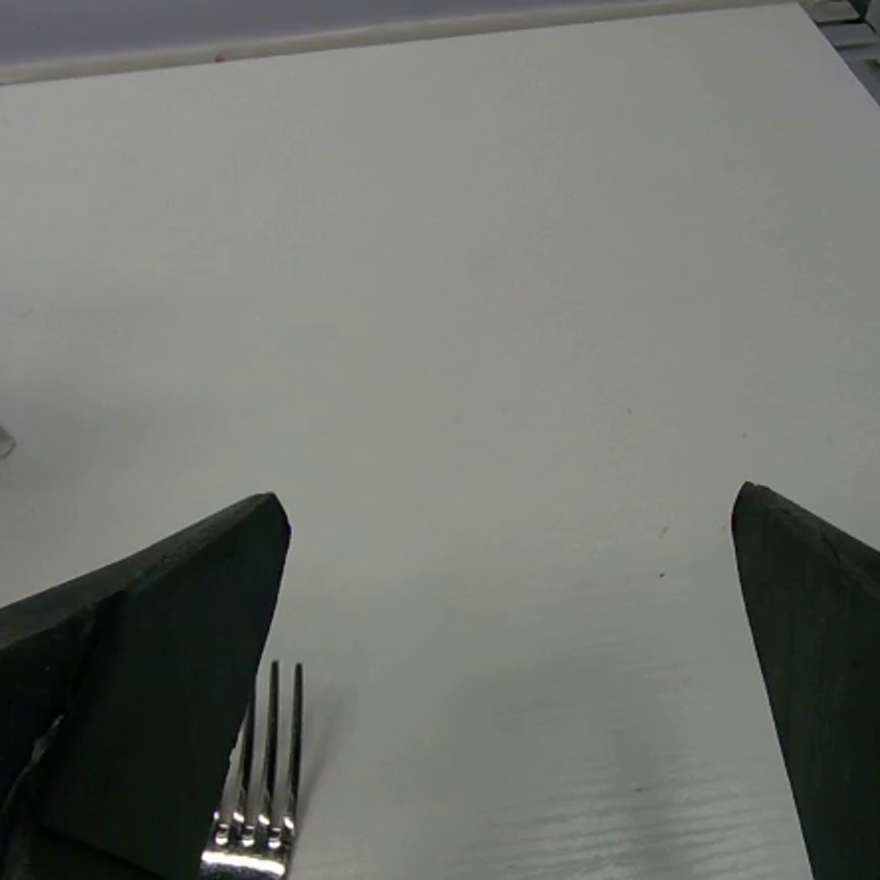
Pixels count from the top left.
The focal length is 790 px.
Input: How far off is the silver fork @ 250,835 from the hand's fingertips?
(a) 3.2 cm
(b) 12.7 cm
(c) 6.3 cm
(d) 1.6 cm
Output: (b)
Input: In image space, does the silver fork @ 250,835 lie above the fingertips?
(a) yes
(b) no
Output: (b)
